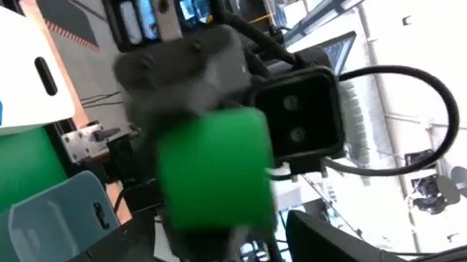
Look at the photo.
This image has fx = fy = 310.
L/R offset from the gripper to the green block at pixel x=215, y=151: Left 0.3 cm.
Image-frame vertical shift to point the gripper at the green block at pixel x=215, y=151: Up.
